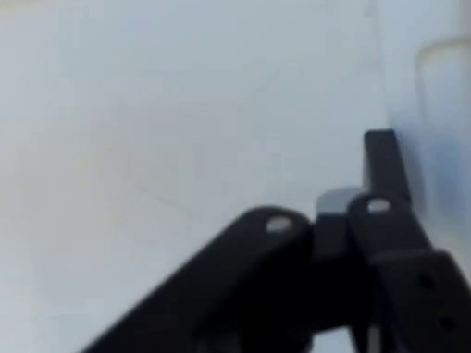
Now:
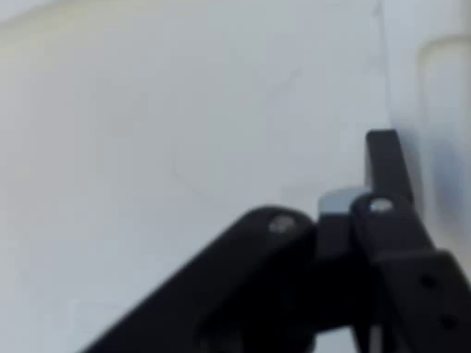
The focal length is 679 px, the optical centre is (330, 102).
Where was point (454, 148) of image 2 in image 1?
moved
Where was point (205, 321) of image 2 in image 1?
on the gripper
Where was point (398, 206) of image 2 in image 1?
on the gripper
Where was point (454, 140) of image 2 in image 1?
moved
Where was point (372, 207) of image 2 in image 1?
on the gripper
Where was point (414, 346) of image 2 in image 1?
on the gripper
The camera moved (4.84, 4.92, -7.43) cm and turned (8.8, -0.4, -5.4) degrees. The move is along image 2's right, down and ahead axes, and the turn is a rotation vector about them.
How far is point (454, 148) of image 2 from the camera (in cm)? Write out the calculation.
Match in image 1: it moved, so can't triangulate
Depth by eye ~ 15.7 cm
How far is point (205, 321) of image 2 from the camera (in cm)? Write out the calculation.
Match in image 1: it moves with the camera, so can't triangulate
Depth by eye ~ 9.4 cm
